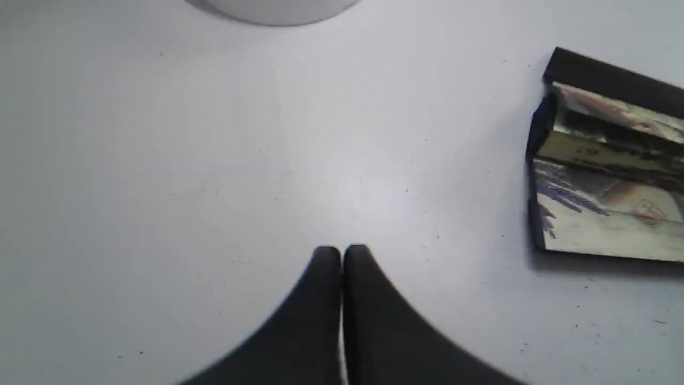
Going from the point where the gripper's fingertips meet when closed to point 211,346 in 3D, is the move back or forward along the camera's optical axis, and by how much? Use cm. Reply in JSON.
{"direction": "forward", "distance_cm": 10.0}

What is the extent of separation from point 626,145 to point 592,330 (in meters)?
0.097

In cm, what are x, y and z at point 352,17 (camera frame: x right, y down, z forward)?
(1.1, -10.0, 32.9)

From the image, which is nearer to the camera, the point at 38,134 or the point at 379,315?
the point at 379,315

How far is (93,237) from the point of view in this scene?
247 millimetres

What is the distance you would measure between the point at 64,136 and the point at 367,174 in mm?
174

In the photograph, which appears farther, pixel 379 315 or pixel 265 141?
pixel 265 141

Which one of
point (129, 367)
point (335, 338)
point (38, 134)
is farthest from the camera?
point (38, 134)

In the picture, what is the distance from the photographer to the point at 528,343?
22.5 cm

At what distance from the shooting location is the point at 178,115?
0.286 metres

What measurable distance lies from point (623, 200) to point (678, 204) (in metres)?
0.031

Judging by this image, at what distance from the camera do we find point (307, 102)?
0.293 metres

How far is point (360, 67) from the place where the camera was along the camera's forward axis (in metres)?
0.308

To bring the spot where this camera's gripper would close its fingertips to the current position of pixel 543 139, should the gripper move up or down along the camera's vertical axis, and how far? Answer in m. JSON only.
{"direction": "up", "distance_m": 0.043}

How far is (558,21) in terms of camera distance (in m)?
0.332

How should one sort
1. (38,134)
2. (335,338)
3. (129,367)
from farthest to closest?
(38,134)
(129,367)
(335,338)

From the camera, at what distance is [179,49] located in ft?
1.025

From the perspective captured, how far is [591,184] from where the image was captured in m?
0.260

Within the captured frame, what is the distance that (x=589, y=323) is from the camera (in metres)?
0.231

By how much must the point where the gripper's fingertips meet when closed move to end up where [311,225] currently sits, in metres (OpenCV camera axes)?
(-0.015, 0.003, 0.130)

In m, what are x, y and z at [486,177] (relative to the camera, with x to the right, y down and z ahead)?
(0.083, 0.007, 0.267)

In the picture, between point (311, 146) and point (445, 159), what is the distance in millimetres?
77

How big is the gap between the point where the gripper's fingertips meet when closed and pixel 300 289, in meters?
0.031

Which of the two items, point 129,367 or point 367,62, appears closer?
point 129,367

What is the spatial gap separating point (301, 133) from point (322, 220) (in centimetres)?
5.7

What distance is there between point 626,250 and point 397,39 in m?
0.181

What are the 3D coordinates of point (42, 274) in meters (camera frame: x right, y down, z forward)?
(-0.144, 0.054, 0.237)
